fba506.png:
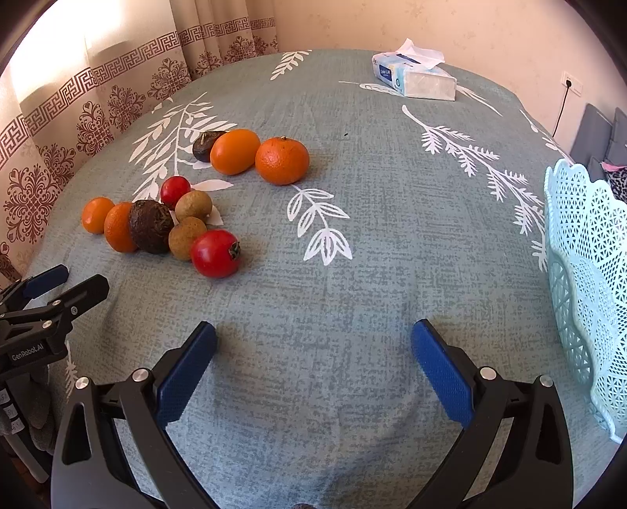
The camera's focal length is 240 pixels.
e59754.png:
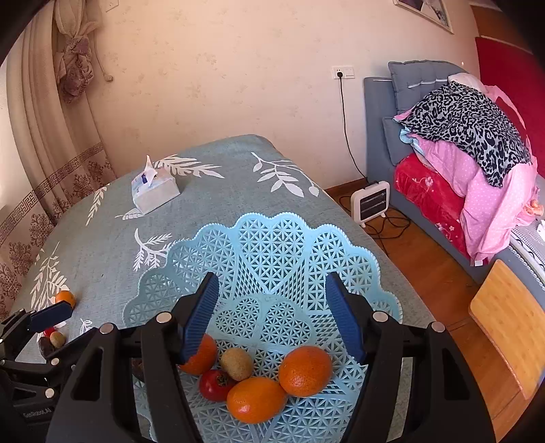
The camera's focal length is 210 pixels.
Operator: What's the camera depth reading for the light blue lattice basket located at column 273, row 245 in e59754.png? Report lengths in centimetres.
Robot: 20.1 cm
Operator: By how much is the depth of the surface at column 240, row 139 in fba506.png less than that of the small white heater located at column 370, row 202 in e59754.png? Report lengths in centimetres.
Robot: 102.9 cm
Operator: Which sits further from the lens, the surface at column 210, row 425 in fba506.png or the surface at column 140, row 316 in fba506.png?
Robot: The surface at column 140, row 316 in fba506.png
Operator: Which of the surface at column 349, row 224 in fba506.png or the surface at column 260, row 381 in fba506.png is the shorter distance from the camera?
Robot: The surface at column 260, row 381 in fba506.png
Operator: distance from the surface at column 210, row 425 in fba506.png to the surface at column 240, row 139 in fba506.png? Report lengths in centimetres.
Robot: 19.5 cm
